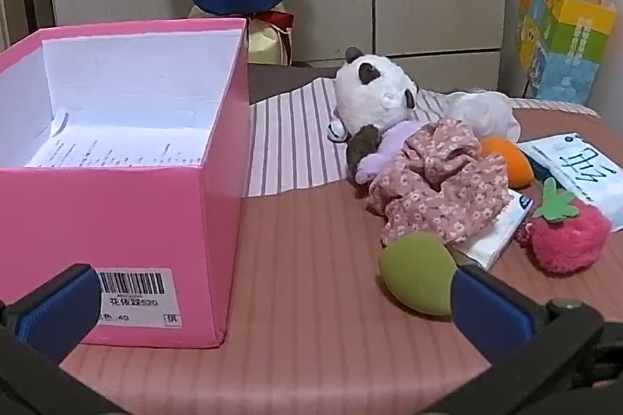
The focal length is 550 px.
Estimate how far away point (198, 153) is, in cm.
47.4
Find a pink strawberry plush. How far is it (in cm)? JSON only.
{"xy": [565, 236], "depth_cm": 30.3}
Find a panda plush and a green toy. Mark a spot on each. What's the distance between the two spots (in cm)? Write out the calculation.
Panda plush: pixel (371, 89), depth ≈ 46.2 cm
Green toy: pixel (415, 273), depth ≈ 28.8 cm
Difference in the image plane ≈ 11.7 cm
Depth difference = 46.2 - 28.8 = 17.4 cm
Distance = √(difference in the image plane² + depth difference²) = √(11.7² + 17.4²) = 21.0 cm
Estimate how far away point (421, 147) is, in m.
0.372
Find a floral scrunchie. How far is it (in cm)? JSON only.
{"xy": [440, 185], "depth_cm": 35.0}
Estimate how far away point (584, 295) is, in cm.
29.2
